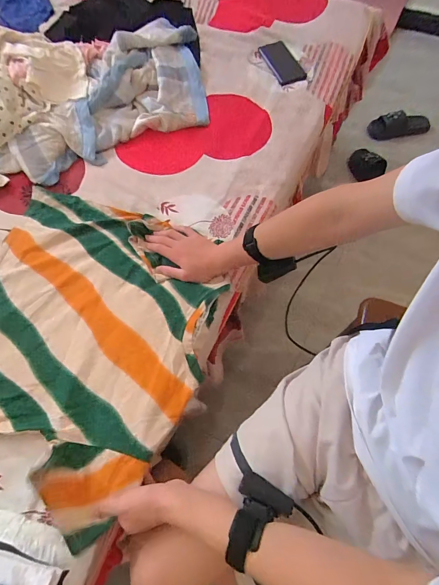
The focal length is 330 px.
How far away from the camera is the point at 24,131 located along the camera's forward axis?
798 millimetres

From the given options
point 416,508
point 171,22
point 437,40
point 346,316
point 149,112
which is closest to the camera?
point 416,508

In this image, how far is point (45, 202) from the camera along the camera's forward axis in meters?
0.736

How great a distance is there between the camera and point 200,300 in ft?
2.067

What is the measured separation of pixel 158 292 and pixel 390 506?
18.82 inches

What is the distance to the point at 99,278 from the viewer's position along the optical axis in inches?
25.66

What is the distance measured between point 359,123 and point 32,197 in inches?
56.99

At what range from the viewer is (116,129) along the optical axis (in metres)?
0.801

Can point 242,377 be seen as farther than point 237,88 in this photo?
Yes

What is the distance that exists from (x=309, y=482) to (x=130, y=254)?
508 mm

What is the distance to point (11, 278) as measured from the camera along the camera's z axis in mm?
661

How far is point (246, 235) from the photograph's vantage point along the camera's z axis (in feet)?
1.883

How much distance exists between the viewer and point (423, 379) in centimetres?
35.1

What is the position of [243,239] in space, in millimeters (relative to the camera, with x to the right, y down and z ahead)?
(42, -93, 593)

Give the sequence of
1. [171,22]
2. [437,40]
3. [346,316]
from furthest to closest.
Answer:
[437,40] → [346,316] → [171,22]

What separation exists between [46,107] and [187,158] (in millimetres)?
364

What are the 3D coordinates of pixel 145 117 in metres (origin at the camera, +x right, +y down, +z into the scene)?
(-0.182, -0.427, 0.822)

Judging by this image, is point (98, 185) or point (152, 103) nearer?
point (98, 185)

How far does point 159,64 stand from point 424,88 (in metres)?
1.438

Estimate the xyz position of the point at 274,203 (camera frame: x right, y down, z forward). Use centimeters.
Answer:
(12.3, -19.9, 74.9)

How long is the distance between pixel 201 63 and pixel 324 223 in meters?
0.714

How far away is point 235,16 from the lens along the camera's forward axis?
101.4cm

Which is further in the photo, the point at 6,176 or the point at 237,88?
the point at 237,88
